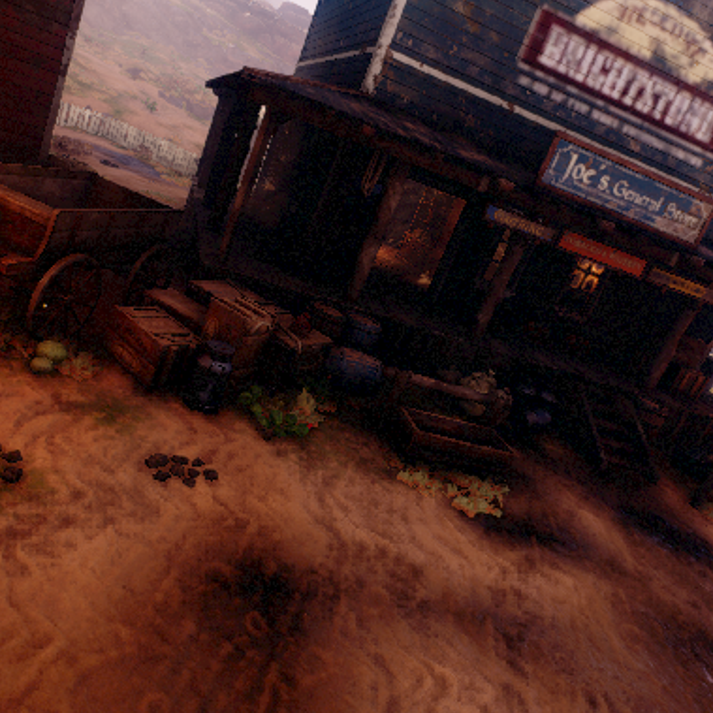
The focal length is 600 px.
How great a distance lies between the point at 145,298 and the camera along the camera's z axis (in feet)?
25.2

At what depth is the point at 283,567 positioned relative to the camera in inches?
200

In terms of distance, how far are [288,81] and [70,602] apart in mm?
7125

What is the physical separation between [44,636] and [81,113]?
26.4m

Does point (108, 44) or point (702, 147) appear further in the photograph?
point (108, 44)

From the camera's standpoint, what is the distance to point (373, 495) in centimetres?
668

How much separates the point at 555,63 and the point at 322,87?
479cm

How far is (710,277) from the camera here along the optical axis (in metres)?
11.3

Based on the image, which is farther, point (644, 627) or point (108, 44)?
point (108, 44)

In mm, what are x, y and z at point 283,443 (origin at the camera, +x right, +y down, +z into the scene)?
(-867, 968, 6933)

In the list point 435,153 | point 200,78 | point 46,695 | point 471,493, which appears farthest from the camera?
point 200,78

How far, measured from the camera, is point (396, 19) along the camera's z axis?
993 cm

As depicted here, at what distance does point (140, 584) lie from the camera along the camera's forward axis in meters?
4.28

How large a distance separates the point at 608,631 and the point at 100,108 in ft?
97.0

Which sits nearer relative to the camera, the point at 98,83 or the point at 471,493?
the point at 471,493

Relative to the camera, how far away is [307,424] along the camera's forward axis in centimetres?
764

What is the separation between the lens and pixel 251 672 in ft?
13.2

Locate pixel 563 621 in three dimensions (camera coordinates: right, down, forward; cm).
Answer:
(190, 245, 601)

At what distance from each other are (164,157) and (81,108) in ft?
18.9

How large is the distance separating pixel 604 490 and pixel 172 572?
23.9ft

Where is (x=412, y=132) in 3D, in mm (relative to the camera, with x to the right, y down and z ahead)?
(831, -3432, 9033)

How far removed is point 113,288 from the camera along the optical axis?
9295mm

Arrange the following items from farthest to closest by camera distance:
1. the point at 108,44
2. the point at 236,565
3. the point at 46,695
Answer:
the point at 108,44 → the point at 236,565 → the point at 46,695
